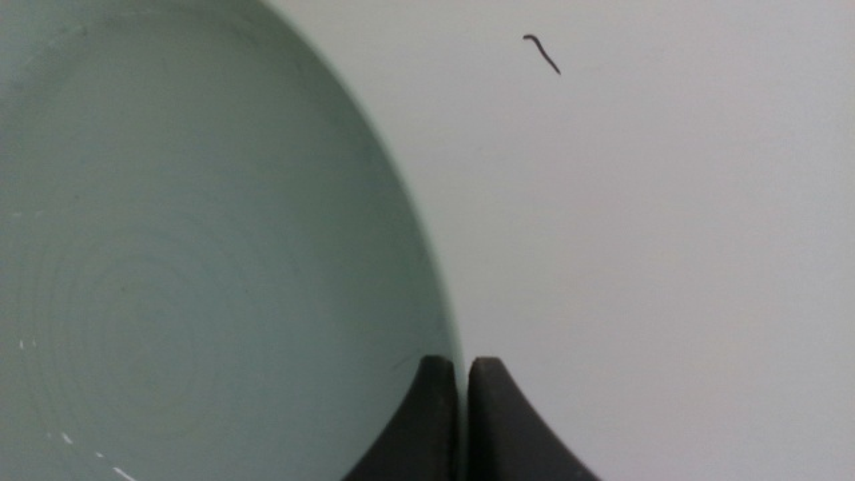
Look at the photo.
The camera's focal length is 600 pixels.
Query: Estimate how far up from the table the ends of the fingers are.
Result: 0.090m
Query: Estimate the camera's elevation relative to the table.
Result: 0.207m
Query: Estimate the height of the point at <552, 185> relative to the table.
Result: 0.000m
